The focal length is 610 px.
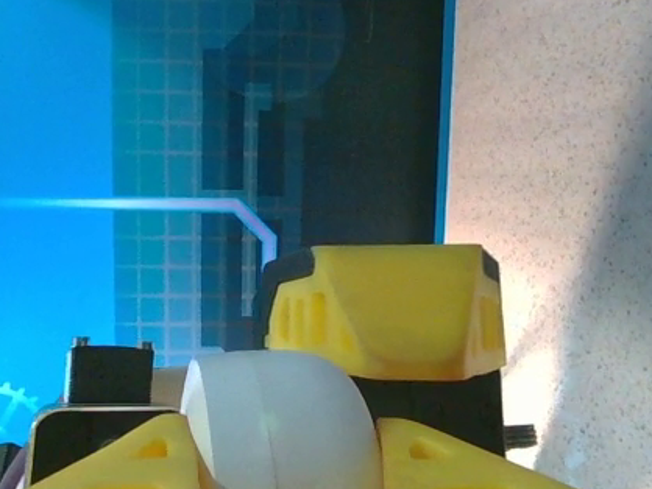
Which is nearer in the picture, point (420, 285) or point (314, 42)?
point (420, 285)

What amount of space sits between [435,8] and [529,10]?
27.0cm

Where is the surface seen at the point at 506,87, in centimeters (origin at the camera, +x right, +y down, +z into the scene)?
(16.7, -14.6, 57.4)

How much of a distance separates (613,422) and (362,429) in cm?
38.3

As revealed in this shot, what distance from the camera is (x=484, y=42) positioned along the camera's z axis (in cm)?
63.0

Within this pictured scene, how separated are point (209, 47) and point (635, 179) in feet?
1.736

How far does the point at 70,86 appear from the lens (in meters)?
0.726

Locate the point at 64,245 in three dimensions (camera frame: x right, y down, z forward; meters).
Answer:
(-0.329, 0.001, 0.749)

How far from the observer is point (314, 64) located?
0.763 meters

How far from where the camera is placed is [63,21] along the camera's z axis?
716 mm

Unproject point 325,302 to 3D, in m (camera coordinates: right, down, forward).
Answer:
(0.000, 0.012, 0.128)

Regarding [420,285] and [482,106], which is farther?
[482,106]

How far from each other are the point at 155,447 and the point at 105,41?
743mm

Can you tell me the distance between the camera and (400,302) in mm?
123

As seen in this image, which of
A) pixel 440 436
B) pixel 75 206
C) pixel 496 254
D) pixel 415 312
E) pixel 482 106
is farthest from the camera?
pixel 75 206

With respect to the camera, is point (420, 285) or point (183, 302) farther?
point (183, 302)

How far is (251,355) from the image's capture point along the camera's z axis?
9.3 cm

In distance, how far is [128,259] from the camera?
0.762 meters

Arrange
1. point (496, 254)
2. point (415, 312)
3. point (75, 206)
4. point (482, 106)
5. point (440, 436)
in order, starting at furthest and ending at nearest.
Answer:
point (75, 206), point (482, 106), point (496, 254), point (415, 312), point (440, 436)

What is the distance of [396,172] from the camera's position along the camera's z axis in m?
0.797

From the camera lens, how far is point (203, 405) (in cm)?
8.3

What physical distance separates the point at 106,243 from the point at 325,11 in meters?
0.401

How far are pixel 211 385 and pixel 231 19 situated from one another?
72.9 centimetres
